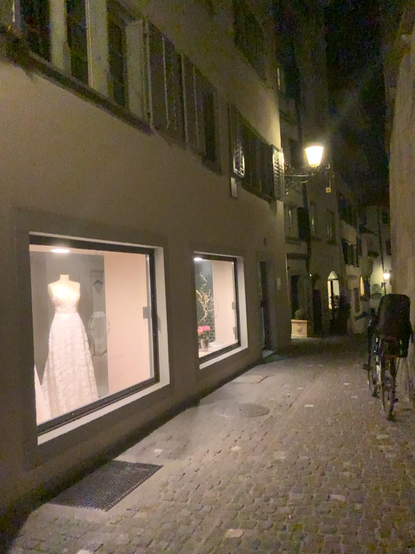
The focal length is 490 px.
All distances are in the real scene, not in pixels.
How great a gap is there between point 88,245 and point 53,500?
223 centimetres

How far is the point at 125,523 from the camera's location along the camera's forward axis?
329 centimetres

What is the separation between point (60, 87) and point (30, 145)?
0.77 meters

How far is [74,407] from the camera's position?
4.64 m

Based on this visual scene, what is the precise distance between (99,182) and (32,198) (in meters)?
1.07

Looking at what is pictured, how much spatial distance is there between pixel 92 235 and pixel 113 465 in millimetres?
2096

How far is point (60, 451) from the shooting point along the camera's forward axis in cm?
414

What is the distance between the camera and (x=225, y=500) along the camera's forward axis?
3504 mm

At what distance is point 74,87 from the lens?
4576mm

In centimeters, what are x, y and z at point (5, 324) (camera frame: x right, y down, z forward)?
(-148, 34, 360)

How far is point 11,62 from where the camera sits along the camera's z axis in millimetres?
3801

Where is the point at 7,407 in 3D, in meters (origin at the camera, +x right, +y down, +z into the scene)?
(-1.45, 0.95, 3.58)

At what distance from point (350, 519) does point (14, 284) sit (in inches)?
110

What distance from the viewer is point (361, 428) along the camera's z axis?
4.90 meters

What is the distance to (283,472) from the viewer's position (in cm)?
390

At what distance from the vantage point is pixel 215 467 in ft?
13.4

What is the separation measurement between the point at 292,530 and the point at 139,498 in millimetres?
1189

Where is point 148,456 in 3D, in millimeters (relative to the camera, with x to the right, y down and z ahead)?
(-529, 1608, 4451)
